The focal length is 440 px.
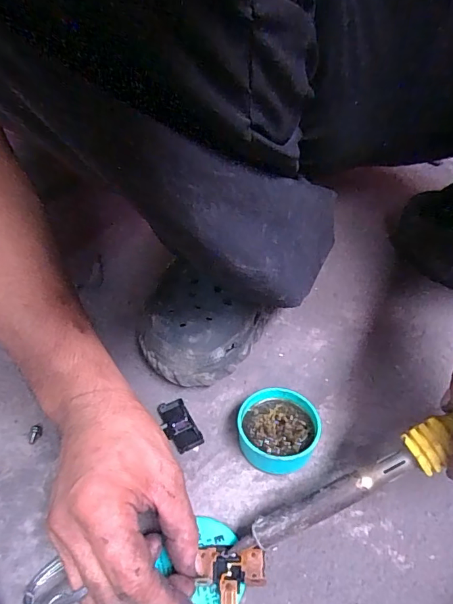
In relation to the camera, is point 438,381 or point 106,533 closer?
point 106,533

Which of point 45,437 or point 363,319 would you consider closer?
point 45,437

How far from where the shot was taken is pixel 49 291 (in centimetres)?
28.9

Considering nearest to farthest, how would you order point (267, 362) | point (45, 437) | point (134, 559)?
point (134, 559), point (45, 437), point (267, 362)

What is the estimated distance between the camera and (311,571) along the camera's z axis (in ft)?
0.921

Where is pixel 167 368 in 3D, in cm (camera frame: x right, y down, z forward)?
(-5.0, 5.6, 36.6)

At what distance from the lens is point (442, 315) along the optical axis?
44.3cm

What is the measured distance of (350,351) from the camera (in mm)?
413

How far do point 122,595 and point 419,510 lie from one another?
209mm

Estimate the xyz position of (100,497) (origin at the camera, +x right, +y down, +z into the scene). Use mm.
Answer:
(-65, 102, 225)

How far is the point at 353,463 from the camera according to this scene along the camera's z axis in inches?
13.06

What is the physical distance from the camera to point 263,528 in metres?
0.271

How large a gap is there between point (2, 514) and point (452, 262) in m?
0.455

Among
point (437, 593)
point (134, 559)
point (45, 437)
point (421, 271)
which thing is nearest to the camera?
point (134, 559)

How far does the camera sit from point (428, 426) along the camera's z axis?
25.9 cm

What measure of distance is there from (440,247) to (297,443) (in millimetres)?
265

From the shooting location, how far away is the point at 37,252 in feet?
0.961

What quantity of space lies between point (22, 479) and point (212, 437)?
0.147 metres

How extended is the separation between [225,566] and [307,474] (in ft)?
0.293

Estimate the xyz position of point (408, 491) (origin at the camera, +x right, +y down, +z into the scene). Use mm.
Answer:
(131, 137, 316)

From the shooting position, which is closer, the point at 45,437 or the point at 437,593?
the point at 437,593

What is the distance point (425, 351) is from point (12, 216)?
1.182ft

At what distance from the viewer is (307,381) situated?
1.274 ft
